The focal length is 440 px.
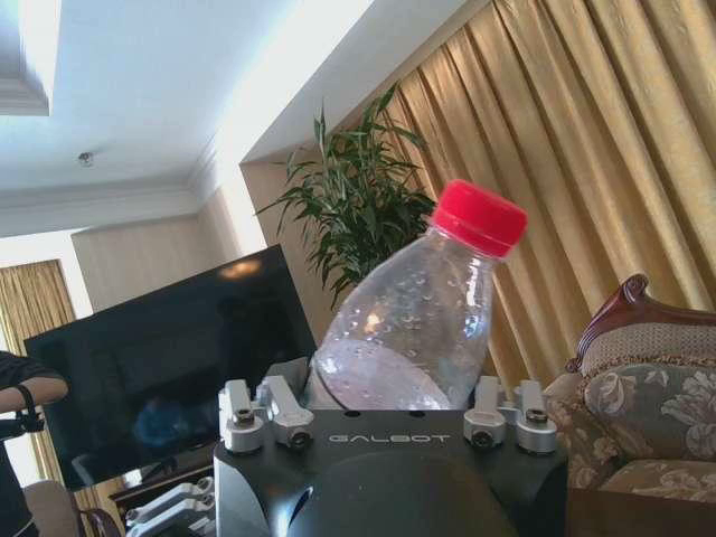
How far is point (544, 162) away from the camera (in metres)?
2.185

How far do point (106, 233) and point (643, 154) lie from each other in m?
3.306

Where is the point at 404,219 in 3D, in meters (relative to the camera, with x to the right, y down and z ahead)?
(0.240, -0.244, 2.058)

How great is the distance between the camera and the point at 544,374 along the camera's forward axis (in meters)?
2.390

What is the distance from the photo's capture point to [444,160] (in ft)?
8.538

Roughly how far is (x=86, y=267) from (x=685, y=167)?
11.351 ft

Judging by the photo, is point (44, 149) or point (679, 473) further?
point (44, 149)

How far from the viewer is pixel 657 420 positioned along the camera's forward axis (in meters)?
1.245

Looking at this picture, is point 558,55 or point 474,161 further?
point 474,161

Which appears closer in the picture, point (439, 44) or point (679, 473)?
point (679, 473)

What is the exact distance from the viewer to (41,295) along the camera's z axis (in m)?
3.269

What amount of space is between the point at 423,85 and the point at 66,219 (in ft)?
8.346

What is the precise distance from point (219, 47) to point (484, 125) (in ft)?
4.674

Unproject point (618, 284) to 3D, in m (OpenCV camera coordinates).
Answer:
(1.263, 0.061, 2.075)

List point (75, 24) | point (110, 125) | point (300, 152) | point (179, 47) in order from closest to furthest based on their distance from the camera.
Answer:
point (75, 24), point (179, 47), point (110, 125), point (300, 152)

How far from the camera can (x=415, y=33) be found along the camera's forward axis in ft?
6.999

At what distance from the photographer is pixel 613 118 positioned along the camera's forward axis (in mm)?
1913

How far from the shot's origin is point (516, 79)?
219.5cm

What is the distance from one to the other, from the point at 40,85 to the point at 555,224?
2.591m

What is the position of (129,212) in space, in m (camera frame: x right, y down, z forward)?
(-1.653, -0.442, 3.211)

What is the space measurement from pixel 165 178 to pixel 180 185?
19.0 centimetres

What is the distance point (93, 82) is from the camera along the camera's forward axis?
202.3cm

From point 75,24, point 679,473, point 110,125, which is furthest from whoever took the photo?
point 110,125
